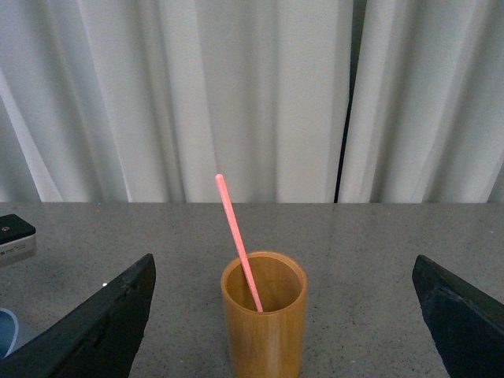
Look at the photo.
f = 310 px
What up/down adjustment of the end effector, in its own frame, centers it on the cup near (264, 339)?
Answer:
down 7.1in
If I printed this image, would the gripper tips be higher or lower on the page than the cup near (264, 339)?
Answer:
higher
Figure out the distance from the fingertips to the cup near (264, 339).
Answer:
~8.1in
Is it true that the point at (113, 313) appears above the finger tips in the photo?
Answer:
no
